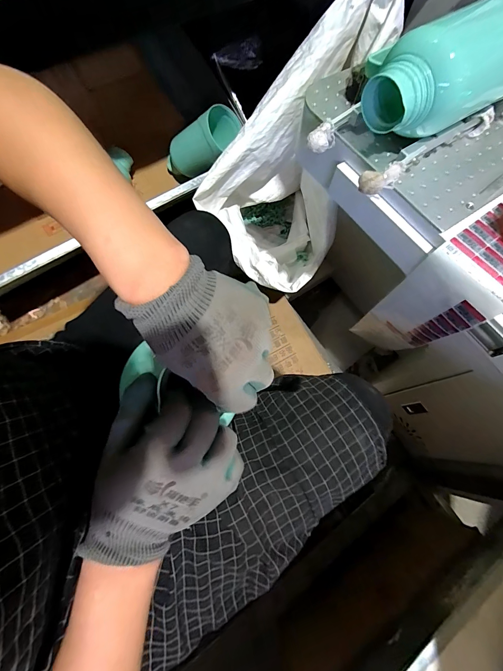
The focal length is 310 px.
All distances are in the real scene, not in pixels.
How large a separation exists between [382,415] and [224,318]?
0.286m

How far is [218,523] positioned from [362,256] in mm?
819

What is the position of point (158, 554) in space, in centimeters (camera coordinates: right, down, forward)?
(-7.5, 16.8, 27.8)

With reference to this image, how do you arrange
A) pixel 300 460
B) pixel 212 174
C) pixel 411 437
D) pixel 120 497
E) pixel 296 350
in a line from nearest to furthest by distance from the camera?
1. pixel 120 497
2. pixel 300 460
3. pixel 212 174
4. pixel 411 437
5. pixel 296 350

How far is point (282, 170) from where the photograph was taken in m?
0.981

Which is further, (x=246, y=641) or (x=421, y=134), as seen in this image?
(x=246, y=641)

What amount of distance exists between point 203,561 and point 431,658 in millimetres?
266

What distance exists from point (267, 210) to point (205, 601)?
3.598ft

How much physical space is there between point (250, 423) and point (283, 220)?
0.939 meters

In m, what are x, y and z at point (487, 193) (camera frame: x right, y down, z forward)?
(0.339, -0.210, 0.418)

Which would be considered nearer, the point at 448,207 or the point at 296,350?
the point at 448,207

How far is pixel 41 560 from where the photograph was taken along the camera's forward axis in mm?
242

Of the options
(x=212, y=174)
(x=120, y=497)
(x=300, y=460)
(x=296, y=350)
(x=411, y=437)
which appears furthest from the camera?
(x=296, y=350)

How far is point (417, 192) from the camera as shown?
419 mm

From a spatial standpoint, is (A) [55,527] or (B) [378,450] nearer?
(A) [55,527]

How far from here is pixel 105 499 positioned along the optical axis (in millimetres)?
260

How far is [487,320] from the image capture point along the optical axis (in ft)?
1.333

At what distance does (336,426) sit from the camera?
0.402m

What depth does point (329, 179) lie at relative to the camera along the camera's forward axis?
515 mm

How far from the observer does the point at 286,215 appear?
116.7cm

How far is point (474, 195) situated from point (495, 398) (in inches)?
12.18

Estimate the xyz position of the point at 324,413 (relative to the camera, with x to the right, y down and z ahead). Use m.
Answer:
(0.091, 0.089, 0.409)

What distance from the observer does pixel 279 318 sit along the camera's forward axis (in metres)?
0.957
